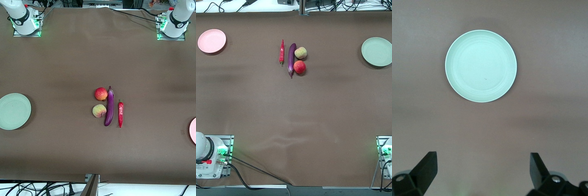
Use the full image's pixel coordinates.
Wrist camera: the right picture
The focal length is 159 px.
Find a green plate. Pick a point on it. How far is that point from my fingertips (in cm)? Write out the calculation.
Where the fingertips would meet: at (485, 156), depth ≈ 16.4 cm
Green plate: at (480, 65), depth ≈ 51.7 cm
Forward = object depth - fingertip depth = 51.7 - 16.4 = 35.3 cm
Right of the fingertips ≈ -3.7 cm
Down from the fingertips ≈ -16.8 cm
Straight-line distance = sqrt(forward^2 + right^2 + down^2) = sqrt(35.3^2 + (-3.7)^2 + (-16.8)^2) = 39.3 cm
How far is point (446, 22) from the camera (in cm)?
48.6
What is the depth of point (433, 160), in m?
0.14
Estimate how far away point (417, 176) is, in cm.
11.3
